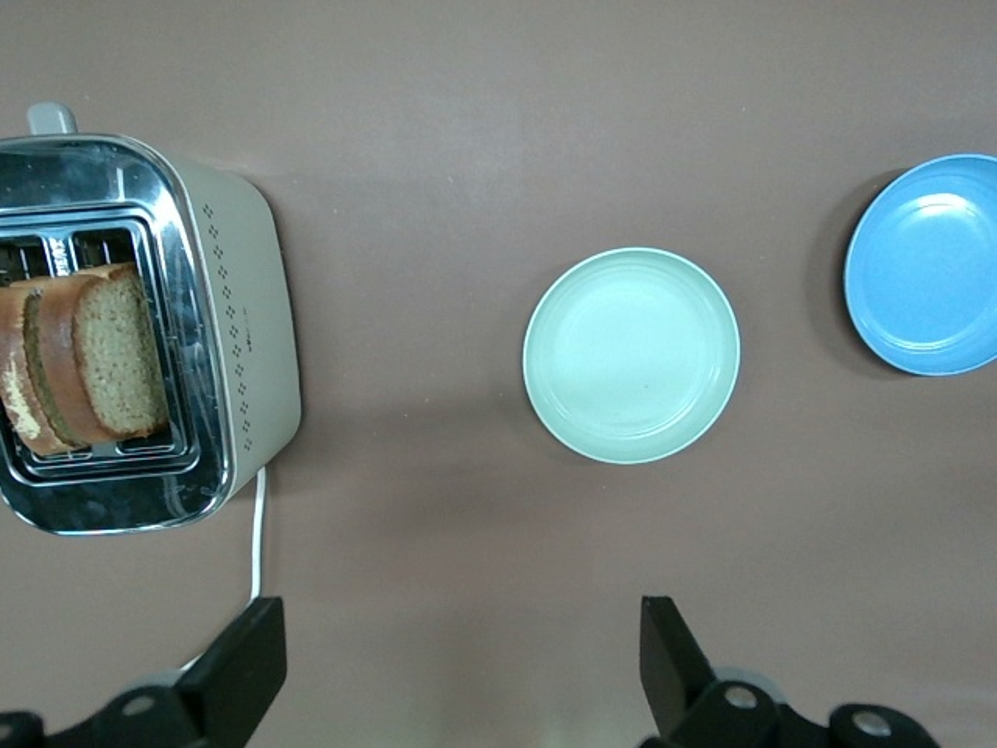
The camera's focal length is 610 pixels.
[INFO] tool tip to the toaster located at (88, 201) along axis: 20 centimetres
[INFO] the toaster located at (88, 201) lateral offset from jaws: left by 23 centimetres
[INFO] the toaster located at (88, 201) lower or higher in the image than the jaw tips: higher
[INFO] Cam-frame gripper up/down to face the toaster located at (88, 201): up
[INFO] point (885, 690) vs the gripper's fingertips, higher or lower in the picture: lower
